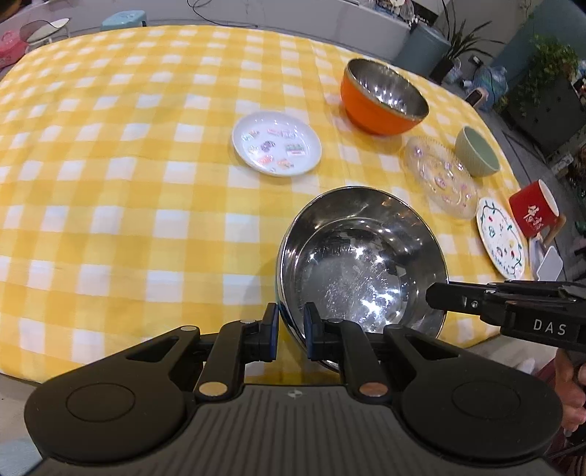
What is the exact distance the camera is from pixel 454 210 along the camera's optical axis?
1.175 feet

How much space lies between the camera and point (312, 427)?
0.047 m

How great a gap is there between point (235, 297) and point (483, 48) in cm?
256.2

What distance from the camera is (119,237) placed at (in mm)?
214

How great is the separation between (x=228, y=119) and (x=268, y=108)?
61 millimetres

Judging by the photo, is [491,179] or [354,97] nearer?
[354,97]

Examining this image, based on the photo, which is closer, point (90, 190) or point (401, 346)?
point (401, 346)

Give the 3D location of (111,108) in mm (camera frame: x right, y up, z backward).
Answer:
(-238, 178, -265)

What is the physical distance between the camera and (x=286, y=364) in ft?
0.701

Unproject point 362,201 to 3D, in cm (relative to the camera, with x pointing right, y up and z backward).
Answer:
(5.3, 3.3, -20.7)

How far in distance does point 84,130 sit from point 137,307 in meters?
0.236

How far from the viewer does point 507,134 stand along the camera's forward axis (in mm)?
1765

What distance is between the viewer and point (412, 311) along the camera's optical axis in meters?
0.206

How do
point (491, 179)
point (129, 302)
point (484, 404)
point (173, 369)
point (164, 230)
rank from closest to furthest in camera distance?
point (484, 404)
point (173, 369)
point (129, 302)
point (164, 230)
point (491, 179)

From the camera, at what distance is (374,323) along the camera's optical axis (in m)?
0.204

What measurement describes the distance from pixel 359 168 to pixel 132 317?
0.304 m

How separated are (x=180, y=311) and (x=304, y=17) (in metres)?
1.750

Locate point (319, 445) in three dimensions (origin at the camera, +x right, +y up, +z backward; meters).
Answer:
(0.005, -0.039, -0.042)

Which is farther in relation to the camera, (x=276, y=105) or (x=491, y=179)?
(x=491, y=179)

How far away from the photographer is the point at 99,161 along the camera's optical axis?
235 millimetres

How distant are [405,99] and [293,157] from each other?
0.212m

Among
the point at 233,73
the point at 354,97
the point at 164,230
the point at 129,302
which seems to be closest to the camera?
the point at 129,302

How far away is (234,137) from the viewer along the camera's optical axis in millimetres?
281
